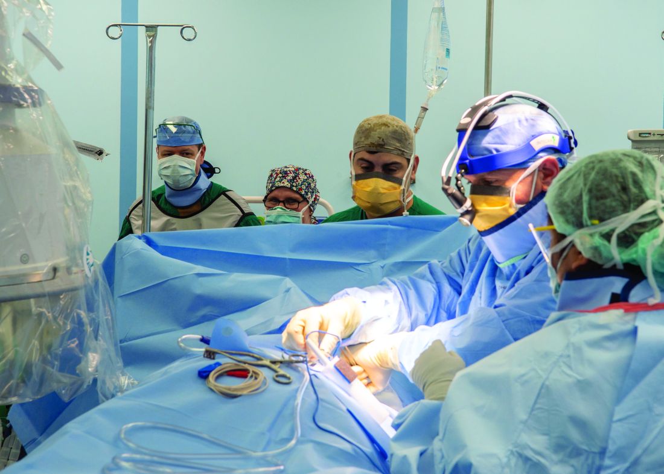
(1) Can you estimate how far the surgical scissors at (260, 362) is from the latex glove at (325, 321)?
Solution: 0.24 m
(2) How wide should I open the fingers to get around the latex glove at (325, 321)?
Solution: 0.09 m
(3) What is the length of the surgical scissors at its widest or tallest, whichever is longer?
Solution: 0.17 m
